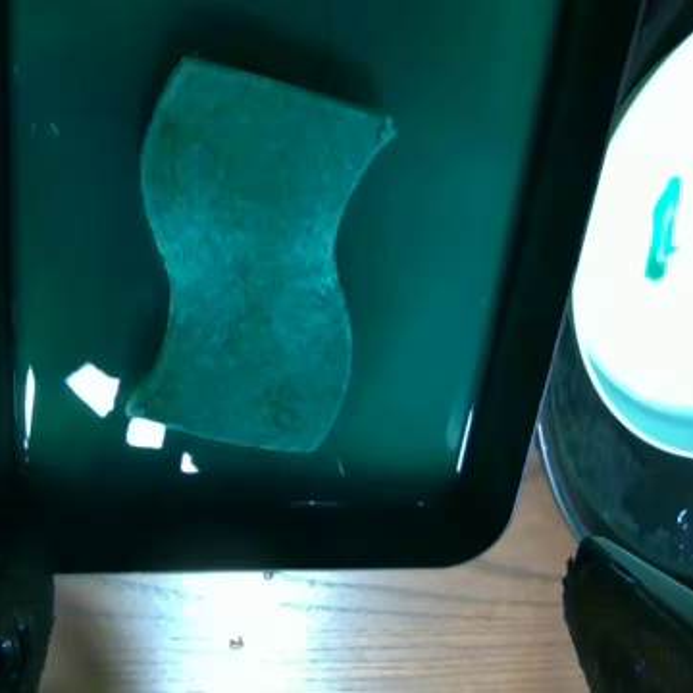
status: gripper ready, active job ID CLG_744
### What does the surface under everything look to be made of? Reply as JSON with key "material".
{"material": "wood"}

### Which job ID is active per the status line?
The active job ID is CLG_744.

### Please give the horizontal and the vertical move that line up the jaws with the green sponge located at (x=251, y=280). [inches] Use signs: + is right and down.
[-0.7, -0.2]

### Give the along-axis distance from the fingertip plane to the green sponge located at (x=251, y=280). [inches]
4.4

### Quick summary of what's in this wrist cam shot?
A wavy-sided green sponge sits in a dark rectangular tray on a wooden surface, with a round white item partly in view on the right.

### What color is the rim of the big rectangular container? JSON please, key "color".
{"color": "black"}

